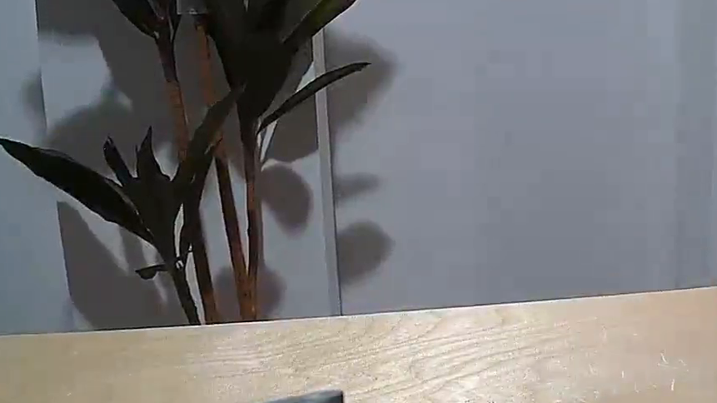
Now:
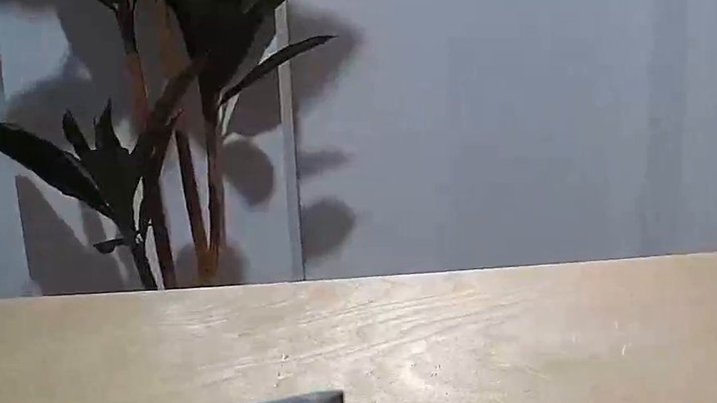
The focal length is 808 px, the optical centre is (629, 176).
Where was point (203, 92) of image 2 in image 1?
[242, 119]
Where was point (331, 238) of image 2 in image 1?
[366, 262]
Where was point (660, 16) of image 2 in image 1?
[691, 38]
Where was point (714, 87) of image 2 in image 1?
out of view
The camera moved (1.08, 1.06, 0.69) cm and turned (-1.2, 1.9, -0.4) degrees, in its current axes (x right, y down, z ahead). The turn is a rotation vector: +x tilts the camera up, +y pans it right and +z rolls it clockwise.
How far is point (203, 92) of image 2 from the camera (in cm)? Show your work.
Same point in image 1: (242, 119)
Lens distortion: too large to triangulate
Depth ≈ 137.1 cm
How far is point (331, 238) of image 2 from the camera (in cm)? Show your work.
Same point in image 1: (366, 262)
Lens distortion: small
Without the rotation = (366, 262) rotated by (1.2, -1.9, 0.4) degrees = (336, 244)
Disparity in y = 244 - 238 = 6 px, too small to triangulate
Depth ≈ 177.0 cm
